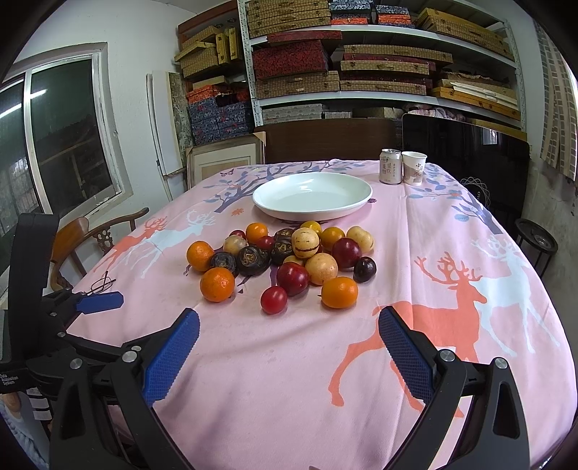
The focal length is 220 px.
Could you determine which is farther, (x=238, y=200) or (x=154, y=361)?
(x=238, y=200)

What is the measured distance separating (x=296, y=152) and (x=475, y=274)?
128.0cm

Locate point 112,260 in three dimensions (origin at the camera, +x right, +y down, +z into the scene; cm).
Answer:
(-38.4, 2.9, 36.8)

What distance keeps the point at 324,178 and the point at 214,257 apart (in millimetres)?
374

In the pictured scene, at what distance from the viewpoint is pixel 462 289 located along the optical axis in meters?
0.22

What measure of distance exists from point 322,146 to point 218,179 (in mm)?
774

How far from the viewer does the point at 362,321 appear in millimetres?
216

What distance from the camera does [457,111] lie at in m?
0.94

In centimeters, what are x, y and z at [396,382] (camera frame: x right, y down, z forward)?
(9.1, 11.7, 15.1)

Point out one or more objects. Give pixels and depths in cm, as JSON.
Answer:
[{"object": "empty white plate", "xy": [313, 196], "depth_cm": 50.4}, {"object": "can", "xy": [390, 166], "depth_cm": 52.0}, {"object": "small red fruit", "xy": [274, 299], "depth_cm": 23.6}]

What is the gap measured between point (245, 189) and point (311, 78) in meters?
0.98

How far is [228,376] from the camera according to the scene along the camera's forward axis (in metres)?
0.18

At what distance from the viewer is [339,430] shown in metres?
0.12

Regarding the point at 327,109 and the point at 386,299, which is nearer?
the point at 386,299

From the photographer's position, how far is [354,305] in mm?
237

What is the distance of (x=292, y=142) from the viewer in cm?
130.0

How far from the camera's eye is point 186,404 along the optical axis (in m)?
0.15

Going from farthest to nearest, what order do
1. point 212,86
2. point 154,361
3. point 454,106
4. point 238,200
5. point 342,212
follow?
1. point 212,86
2. point 454,106
3. point 238,200
4. point 342,212
5. point 154,361
